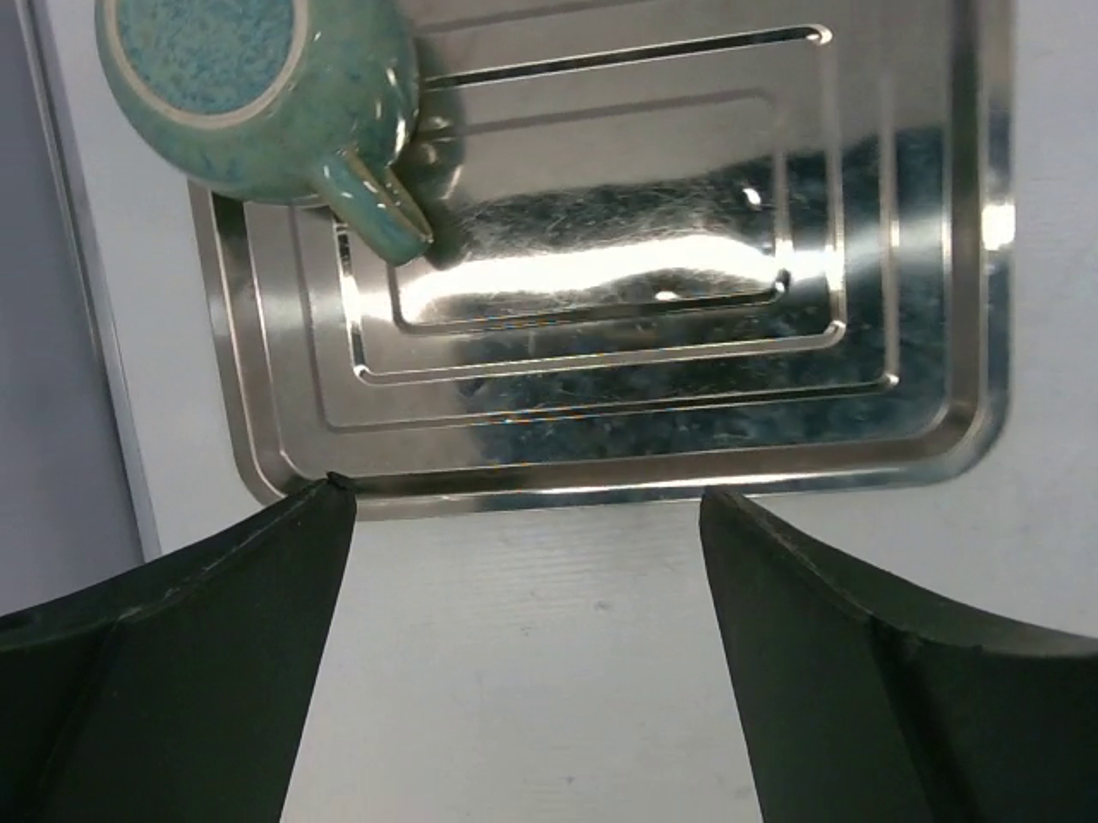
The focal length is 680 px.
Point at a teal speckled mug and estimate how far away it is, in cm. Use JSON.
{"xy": [280, 102], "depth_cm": 21.9}
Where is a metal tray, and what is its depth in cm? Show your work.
Location: (723, 218)
Endpoints: (203, 260), (1010, 253)
Apparent size = √((1010 - 203)² + (260 - 253)²) = 807 px
Actual size ≈ 35.9 cm
Distance from the camera = focal length · actual size / apparent size = 680 · 35.9 / 807 = 30.3 cm
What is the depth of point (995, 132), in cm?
27.3
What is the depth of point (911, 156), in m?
0.28
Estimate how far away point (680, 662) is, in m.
0.33
